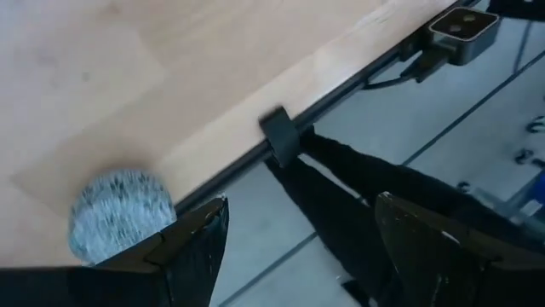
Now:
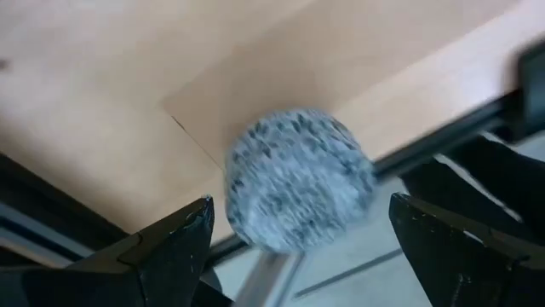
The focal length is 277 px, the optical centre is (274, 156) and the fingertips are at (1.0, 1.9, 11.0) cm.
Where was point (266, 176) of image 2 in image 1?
[91, 221]
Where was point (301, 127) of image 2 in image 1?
[115, 184]
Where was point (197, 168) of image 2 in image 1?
[47, 221]
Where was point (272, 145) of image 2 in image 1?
[94, 201]
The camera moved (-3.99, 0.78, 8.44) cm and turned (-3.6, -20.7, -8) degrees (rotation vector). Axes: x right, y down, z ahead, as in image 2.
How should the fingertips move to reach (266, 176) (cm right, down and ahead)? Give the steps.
In image 1: (91, 221)
Lens distortion: small
Corrected for the turn = (91, 221) rotated by (3.6, 20.7, 8) degrees = (207, 179)
Shift in x = 207 - 266 = -59 px
Pixels from centre = 207 - 274 = -67 px
Depth = (focal length · move right - pixels from centre · move ahead) / shift = (277 · (-3.99) - (-67) · 8.44) / (-59) = (-1105.23 - (-565.48)) / (-59) = -539.75 / (-59) = 9.1 cm
Right of the camera = (x - centre x) · depth / focal length = (266 - 274) · 9.1 / 277 = -0.3 cm
Down from the camera = (y - centre y) · depth / focal length = (176 - 156) · 9.1 / 277 = 0.7 cm
From the fingertips = (right, down, depth) - fingertips = (-0.3, 0.7, 9.1) - (1.0, 1.9, 11.0) = (-1.3, -1.2, -1.9) cm
Between the fingers? maybe
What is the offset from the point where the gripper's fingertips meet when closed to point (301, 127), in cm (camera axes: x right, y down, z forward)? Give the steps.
In image 1: (115, 184)
Lens distortion: small
Corrected for the turn = (115, 184) rotated by (3.6, 20.7, 8) degrees = (228, 151)
Shift in x = 228 - 301 = -73 px
Pixels from centre = 228 - 274 = -46 px
Depth = (focal length · move right - pixels from centre · move ahead) / shift = (277 · (-3.99) - (-46) · 8.44) / (-73) = (-1105.23 - (-388.24)) / (-73) = -716.99 / (-73) = 9.8 cm
Right of the camera = (x - centre x) · depth / focal length = (301 - 274) · 9.8 / 277 = 1.0 cm
Down from the camera = (y - centre y) · depth / focal length = (127 - 156) · 9.8 / 277 = -1.0 cm
From the fingertips = (right, down, depth) - fingertips = (1.0, -1.0, 9.8) - (1.0, 1.9, 11.0) = (0.0, -2.9, -1.2) cm
Between the fingers? no
